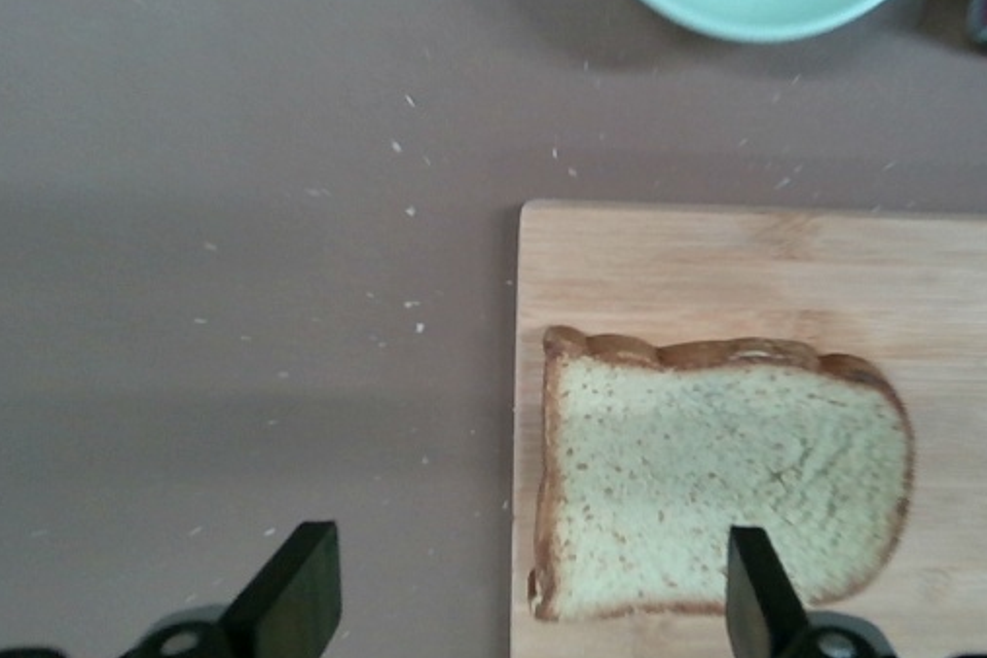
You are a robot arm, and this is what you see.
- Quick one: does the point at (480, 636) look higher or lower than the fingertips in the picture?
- lower
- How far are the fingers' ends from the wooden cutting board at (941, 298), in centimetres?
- roughly 19.3 cm
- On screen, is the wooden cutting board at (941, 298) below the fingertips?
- no
